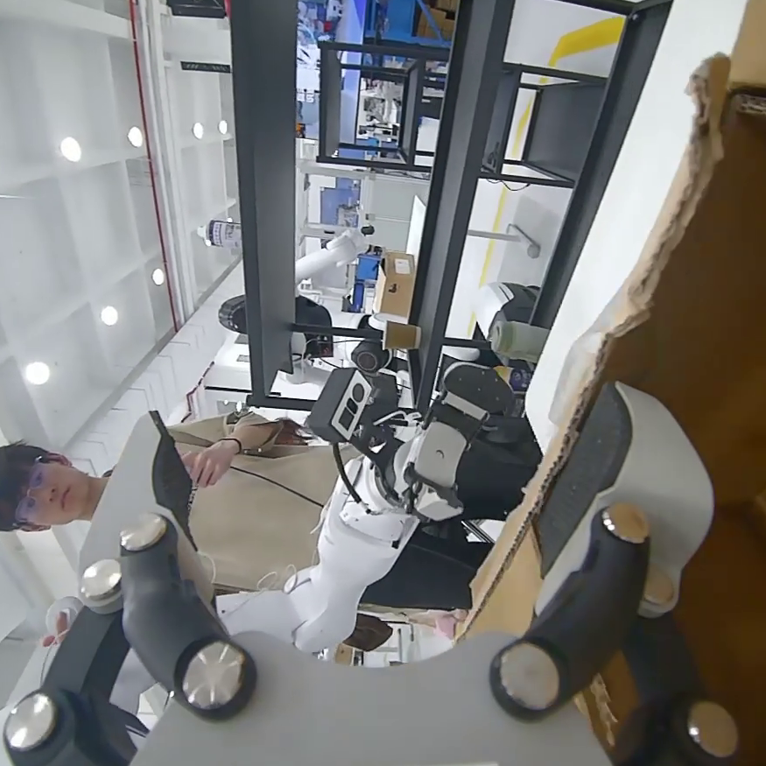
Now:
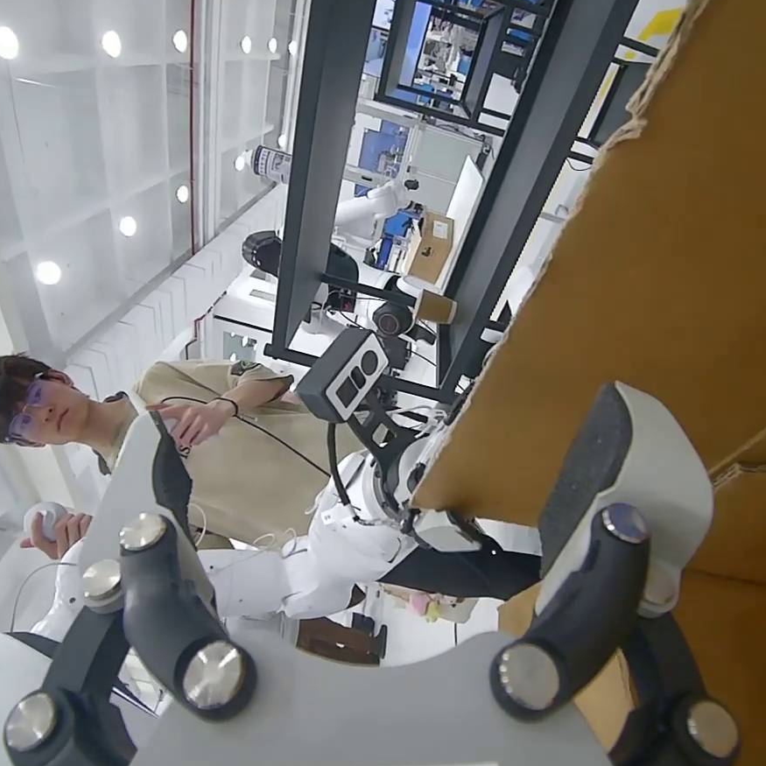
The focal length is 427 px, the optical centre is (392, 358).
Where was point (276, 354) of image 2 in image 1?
[258, 403]
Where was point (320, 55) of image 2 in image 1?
[249, 123]
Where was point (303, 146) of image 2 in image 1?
[247, 207]
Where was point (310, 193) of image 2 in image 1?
[263, 249]
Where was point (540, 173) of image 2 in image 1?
[459, 196]
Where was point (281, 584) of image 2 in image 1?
[289, 616]
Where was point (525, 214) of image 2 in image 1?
[455, 234]
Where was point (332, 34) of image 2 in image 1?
[257, 111]
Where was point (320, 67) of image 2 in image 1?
[252, 140]
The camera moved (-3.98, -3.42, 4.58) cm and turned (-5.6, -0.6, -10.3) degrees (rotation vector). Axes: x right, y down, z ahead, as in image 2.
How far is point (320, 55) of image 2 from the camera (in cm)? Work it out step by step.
Match in image 1: (249, 123)
Lens distortion: too large to triangulate
Estimated depth ≈ 49.7 cm
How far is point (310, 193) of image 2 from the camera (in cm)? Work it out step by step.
Match in image 1: (263, 249)
Lens distortion: small
Corrected for the turn = (263, 249) rotated by (5.6, 0.6, 10.3) degrees = (290, 182)
Parallax in x = 290 − 310 = -20 px
Pixels from centre = 290 − 392 = -102 px
Depth = (focal length × move right − pixels from centre × move ahead) ÷ parallax = (427 × (-3.98) − (-102) × 4.58) ÷ (-20) = (-1699.46 − (-467.16)) ÷ (-20) = -1232.3 ÷ (-20) = 61.6 cm
